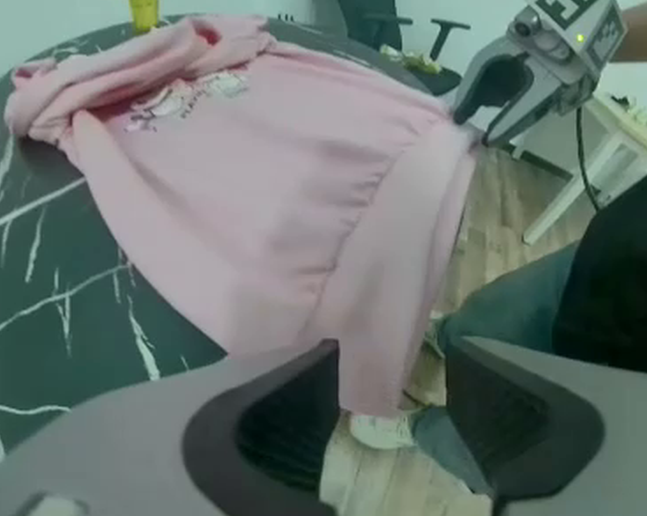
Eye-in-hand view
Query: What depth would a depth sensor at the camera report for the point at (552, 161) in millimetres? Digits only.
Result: 1450
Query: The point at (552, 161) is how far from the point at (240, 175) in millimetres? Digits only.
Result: 2283
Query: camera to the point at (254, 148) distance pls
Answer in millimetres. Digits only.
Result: 196
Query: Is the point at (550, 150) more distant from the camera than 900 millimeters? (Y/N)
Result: Y.
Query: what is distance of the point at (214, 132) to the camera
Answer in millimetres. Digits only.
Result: 204
